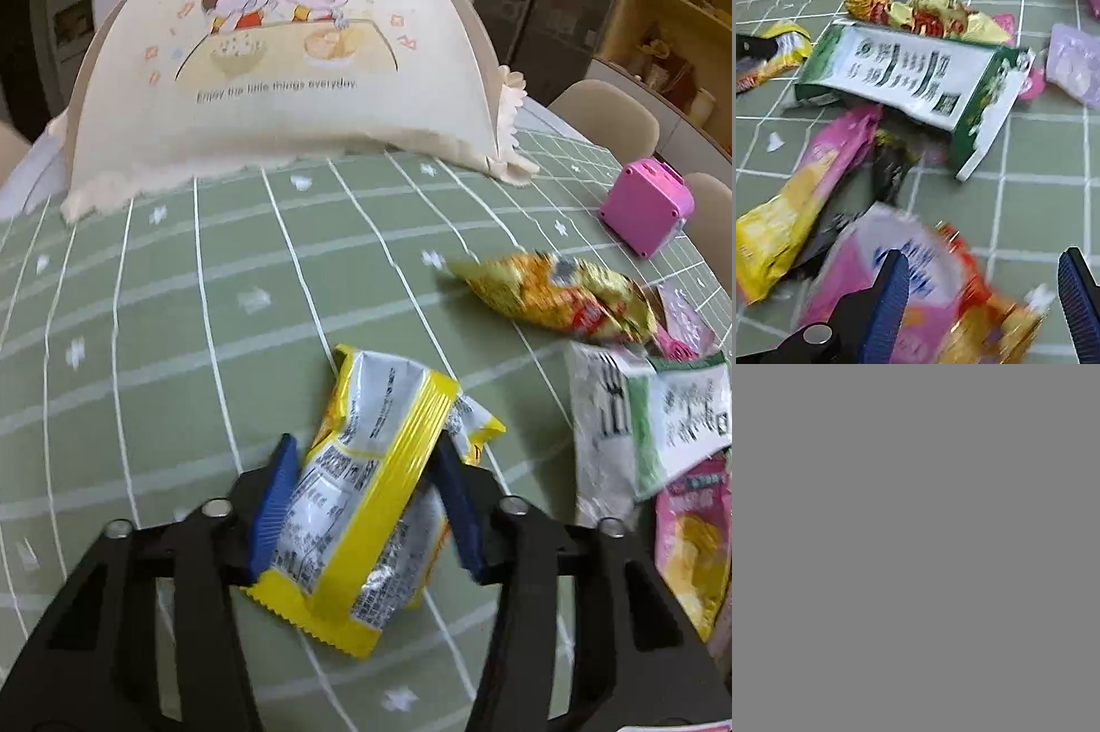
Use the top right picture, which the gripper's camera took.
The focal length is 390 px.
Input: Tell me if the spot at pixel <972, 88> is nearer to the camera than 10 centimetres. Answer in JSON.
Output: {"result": false}
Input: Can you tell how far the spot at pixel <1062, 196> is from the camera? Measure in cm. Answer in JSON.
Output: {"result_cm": 20.9}
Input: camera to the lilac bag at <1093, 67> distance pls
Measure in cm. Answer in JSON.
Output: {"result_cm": 25.5}
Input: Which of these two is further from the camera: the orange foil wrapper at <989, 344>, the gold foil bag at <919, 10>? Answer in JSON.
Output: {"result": "gold foil bag"}
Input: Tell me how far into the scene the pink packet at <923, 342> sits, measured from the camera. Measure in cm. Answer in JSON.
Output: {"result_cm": 14.7}
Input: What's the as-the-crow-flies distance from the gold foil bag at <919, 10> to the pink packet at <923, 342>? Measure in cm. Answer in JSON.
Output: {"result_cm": 25.4}
